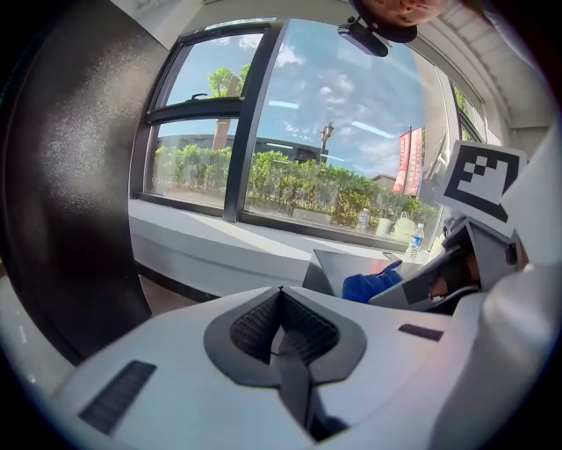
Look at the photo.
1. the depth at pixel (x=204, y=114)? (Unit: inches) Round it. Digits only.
25
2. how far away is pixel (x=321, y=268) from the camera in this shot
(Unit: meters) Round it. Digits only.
0.24
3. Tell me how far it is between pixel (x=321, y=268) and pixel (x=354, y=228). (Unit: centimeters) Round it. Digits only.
73
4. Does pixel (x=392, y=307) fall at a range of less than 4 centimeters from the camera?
Nope.
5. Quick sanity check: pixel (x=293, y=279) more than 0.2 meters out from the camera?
Yep.
